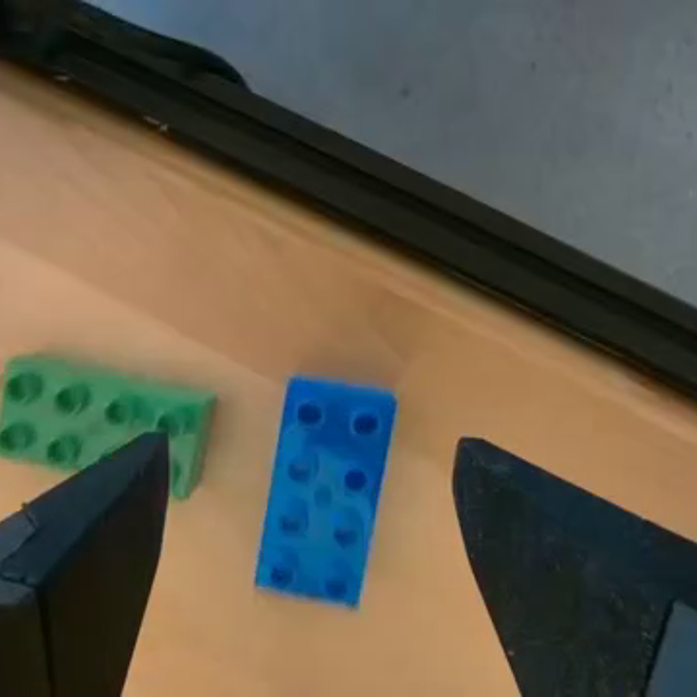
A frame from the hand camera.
Operator: The loose blue block at (324, 486): how far in front of the fingers, along the direction the hand points? Tell me briefly.
Robot: Roughly 0.076m ahead of the tips.
Operator: How far left or right of the fingertips is the loose blue block at (324, 486)? Tell me briefly.
Robot: 0.011m to the right, more or less.
Operator: Is it a move to the right to line the TCP up with the loose green block at (103, 419)? Write 1 for yes and 0 for no.
Robot: 0
Operator: Depth estimate for the loose green block at (103, 419), please. Answer in a sentence.
Robot: I'd estimate 0.214m.
